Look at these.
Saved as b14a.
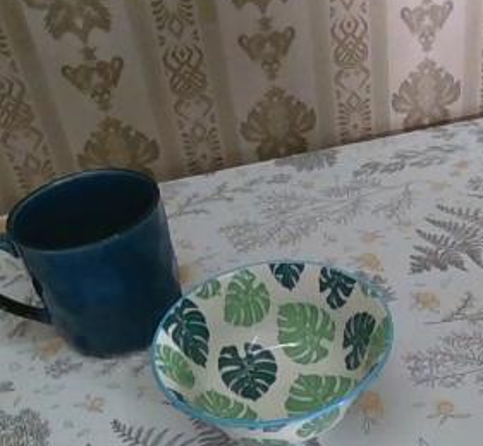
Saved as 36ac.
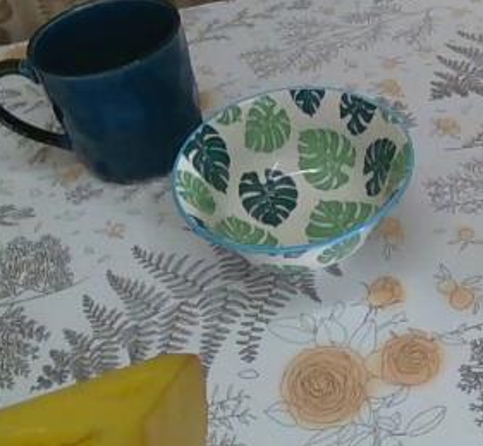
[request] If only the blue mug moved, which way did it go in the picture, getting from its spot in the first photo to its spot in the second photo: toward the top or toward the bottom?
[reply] toward the top
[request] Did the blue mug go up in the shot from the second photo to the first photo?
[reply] no
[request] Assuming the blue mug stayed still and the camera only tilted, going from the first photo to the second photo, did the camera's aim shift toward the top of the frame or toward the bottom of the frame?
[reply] toward the bottom of the frame
